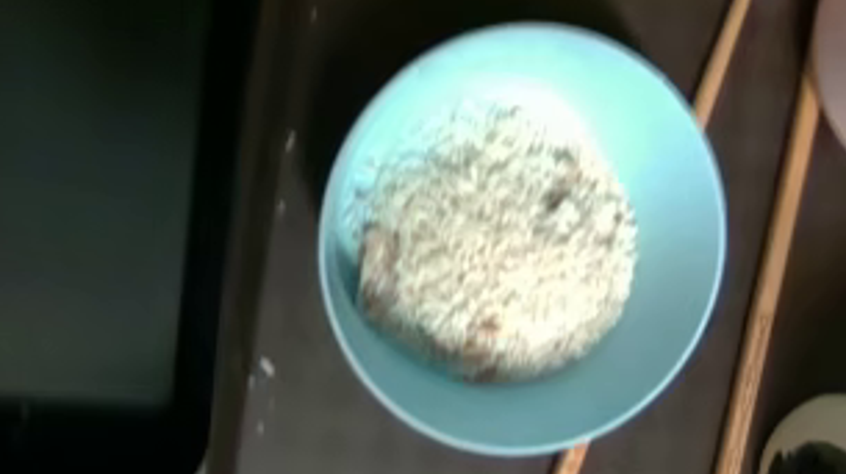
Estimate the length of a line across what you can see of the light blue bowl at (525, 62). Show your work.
Physical size: about 12.6 cm
Edge pixels: (521, 26), (521, 453)
Apparent size = 453 - 26 = 427 px
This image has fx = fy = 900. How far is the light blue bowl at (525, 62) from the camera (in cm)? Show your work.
Depth = focal length * physical size / apparent size = 900 * 12.6 / 427 = 26.6 cm
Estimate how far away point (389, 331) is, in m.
0.285
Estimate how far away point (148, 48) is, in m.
0.272
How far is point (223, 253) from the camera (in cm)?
27.4
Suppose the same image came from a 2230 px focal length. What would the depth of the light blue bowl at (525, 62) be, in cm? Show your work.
Depth = focal length * physical size / apparent size = 2230 * 12.6 / 427 = 65.8 cm
